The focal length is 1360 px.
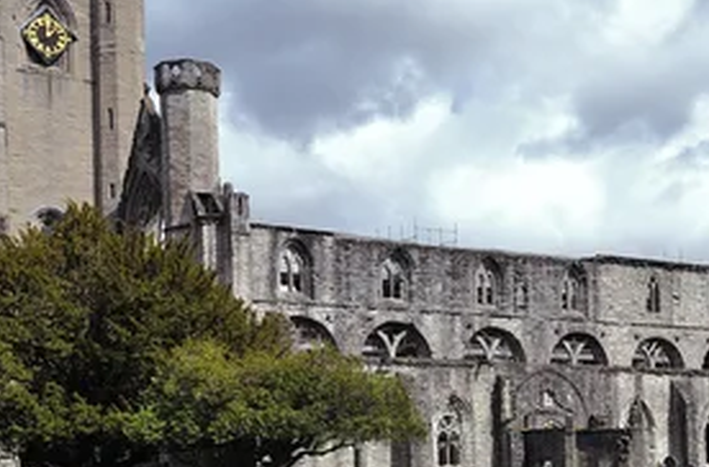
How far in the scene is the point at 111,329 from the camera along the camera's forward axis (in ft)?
138

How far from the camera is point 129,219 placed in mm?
60098

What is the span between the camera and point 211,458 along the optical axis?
41.9 metres

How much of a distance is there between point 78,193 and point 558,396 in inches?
986

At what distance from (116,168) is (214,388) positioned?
2963 centimetres

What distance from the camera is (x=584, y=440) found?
5199cm

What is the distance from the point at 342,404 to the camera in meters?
39.6

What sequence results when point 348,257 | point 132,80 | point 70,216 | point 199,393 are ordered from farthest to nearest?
point 132,80, point 348,257, point 70,216, point 199,393

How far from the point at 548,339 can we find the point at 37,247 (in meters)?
24.9

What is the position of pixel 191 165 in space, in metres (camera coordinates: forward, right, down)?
(53.93, -6.29, -2.61)

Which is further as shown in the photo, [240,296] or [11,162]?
[11,162]

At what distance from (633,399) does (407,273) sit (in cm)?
1117

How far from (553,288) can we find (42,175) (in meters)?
24.3

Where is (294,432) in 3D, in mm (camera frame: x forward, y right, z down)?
(38903, -1718, 5692)

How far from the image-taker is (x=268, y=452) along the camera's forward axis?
136 feet

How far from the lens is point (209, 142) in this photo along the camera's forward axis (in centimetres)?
5446

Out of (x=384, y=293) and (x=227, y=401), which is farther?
(x=384, y=293)

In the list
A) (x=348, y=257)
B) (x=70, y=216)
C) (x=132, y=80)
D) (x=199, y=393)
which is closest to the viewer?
(x=199, y=393)

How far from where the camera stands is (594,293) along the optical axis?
2440 inches

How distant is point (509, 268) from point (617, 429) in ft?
34.3

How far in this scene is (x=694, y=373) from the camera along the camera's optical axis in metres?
59.6

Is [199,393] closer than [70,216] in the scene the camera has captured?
Yes

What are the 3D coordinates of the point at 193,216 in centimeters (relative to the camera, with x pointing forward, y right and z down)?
(5209, -600, -60)
